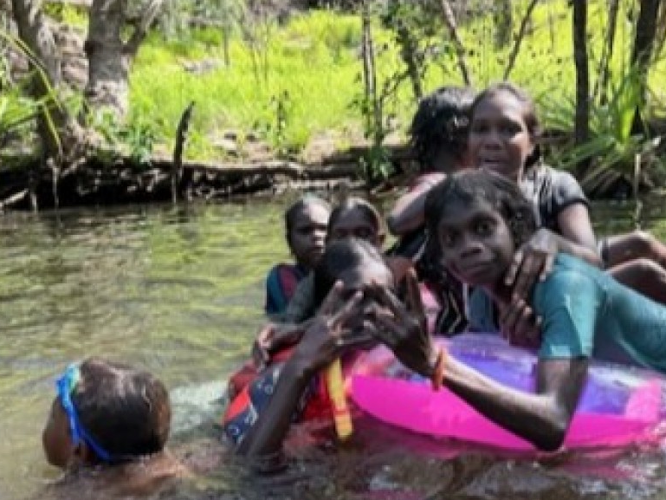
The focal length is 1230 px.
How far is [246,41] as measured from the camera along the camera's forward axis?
63.7 feet

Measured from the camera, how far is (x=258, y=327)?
5899mm

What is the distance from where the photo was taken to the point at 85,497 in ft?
11.1

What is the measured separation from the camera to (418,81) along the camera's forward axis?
12055 mm

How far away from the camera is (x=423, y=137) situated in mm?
5211

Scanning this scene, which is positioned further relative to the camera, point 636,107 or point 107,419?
point 636,107

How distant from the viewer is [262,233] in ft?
30.4

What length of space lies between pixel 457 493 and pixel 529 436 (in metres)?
0.32

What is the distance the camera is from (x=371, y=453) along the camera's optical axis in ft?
12.0

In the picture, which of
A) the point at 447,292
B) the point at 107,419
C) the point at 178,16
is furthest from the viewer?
the point at 178,16

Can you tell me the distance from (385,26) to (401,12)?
0.22 metres

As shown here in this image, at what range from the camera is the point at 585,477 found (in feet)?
10.9

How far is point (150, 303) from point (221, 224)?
11.2 ft

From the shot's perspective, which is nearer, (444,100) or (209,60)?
(444,100)

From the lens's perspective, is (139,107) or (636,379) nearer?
(636,379)

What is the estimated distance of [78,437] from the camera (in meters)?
3.38

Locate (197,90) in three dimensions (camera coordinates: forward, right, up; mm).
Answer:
(15167, -1645, 1945)

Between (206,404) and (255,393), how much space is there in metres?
0.83

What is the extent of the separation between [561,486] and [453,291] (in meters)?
1.16

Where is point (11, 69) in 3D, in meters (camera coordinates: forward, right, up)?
(13.87, -3.55, 2.00)

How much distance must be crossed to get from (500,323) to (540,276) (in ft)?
1.84

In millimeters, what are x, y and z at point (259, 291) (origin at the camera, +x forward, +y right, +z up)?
(6829, -405, -229)

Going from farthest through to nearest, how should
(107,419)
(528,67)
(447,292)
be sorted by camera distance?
(528,67), (447,292), (107,419)
